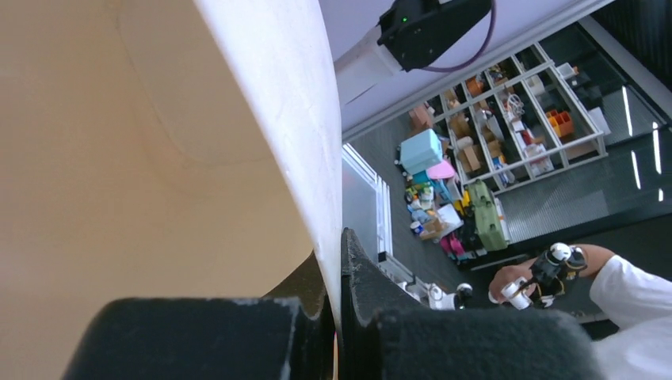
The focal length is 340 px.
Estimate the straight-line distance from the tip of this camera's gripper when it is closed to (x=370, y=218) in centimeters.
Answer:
84.0

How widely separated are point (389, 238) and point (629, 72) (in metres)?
5.165

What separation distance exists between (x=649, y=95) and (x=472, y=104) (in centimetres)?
214.3

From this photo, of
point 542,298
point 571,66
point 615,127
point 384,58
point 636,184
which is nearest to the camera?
point 384,58

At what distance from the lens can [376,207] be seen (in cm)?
104.7

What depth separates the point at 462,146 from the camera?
5087mm

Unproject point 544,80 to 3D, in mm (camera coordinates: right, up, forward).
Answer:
(3024, 1686, 5062)

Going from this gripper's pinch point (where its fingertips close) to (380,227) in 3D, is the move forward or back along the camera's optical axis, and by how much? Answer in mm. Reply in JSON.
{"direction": "forward", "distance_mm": 871}

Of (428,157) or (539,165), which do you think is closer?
(428,157)

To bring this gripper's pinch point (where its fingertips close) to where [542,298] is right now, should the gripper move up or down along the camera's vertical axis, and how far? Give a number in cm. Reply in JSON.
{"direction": "down", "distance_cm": 25.7}

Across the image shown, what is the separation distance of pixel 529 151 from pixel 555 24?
4.289 meters

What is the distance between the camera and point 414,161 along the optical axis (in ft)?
12.969

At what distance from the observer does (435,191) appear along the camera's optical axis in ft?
13.527

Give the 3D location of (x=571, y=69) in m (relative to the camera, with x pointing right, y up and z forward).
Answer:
(3.282, 1.774, 4.840)

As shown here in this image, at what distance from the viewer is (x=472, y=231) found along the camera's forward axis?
416.2 centimetres

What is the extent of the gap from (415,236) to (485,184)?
1.510 meters

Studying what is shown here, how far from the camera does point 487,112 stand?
5.289 m

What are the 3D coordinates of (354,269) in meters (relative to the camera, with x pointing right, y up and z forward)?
(0.004, -0.021, 0.096)

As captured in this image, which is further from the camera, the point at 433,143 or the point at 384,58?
the point at 433,143

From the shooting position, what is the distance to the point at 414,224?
3798 mm

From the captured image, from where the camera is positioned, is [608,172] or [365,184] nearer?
[365,184]

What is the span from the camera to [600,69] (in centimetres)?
464.5

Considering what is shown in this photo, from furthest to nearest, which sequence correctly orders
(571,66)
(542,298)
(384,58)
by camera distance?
(571,66) → (542,298) → (384,58)

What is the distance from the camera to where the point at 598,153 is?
414.3cm

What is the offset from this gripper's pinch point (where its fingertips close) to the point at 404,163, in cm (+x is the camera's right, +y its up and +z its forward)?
(73.1, 36.5, 385.9)

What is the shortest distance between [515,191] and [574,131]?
3.417ft

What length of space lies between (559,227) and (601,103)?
1.810m
